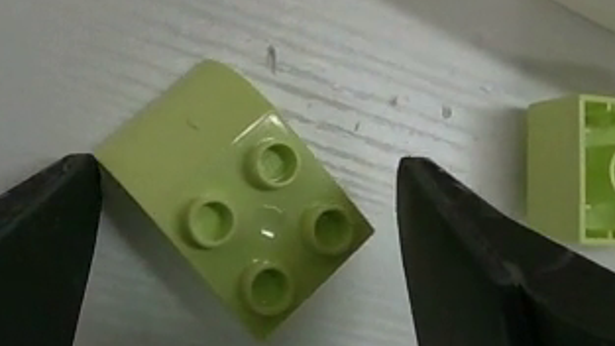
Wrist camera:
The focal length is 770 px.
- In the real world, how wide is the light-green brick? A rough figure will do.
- about 31 millimetres
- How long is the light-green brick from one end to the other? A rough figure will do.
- about 49 millimetres
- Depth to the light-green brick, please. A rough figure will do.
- about 141 millimetres
